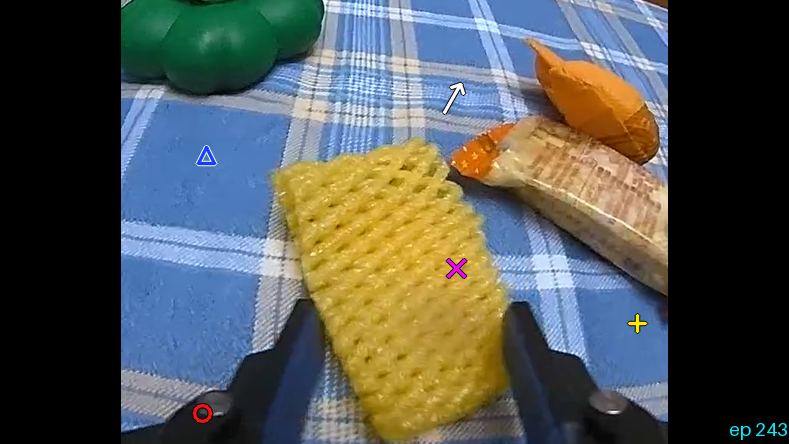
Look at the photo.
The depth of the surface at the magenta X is 13.2 centimeters.
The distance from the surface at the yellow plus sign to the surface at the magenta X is 6.9 centimeters.
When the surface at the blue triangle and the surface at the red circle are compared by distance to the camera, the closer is the surface at the red circle.
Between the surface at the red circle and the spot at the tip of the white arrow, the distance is 17.0 centimeters.
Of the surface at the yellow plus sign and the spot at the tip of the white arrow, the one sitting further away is the spot at the tip of the white arrow.
